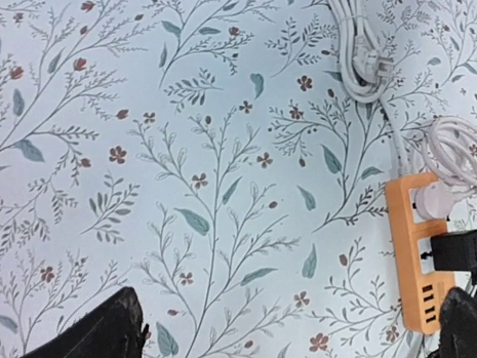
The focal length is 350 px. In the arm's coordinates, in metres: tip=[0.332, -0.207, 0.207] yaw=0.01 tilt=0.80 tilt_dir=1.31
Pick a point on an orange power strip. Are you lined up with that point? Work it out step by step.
Orange power strip: pixel (423, 291)
Where the gripper would land if it went straight down: (227, 268)
Error right in the picture ≈ 0.180 m
Error up in the picture ≈ -0.030 m
Picture right, in the arm's axes = (cos(yaw), sin(yaw)) = (cos(0.01), sin(0.01)) = (1.000, 0.010)
Picture up, in the arm's axes = (-sin(yaw), cos(yaw)) = (-0.010, 1.000)
Move = error right × picture right + error up × picture up = 0.180 × (1.000, 0.010) + (-0.030) × (-0.010, 1.000) = (0.180, -0.028) m
Goal = tip + move = (0.332, -0.207) + (0.180, -0.028) = (0.512, -0.235) m
Distance to move = √(0.180² + (-0.028)²) = 0.182 m
Lined up (within 0.02 m)? 0.182 ≥ 0.02, so no
